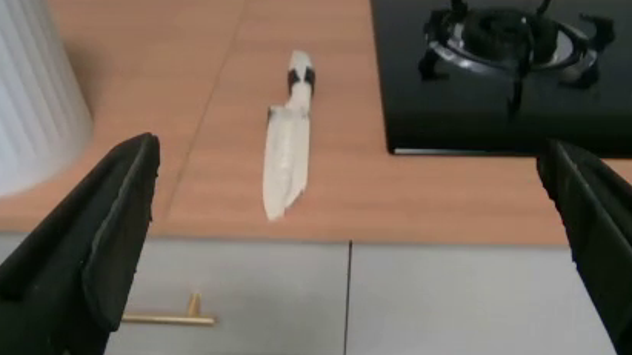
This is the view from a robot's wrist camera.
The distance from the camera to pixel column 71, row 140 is 490 mm.
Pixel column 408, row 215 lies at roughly 454 mm from the camera.
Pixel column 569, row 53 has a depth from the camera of 656 mm.
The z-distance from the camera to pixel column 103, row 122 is 548 mm.
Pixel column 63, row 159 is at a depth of 483 mm.
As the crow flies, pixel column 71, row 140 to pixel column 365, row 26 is 418 mm.
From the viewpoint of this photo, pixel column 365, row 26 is 707 mm away.
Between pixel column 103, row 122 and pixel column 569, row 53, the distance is 589 mm.
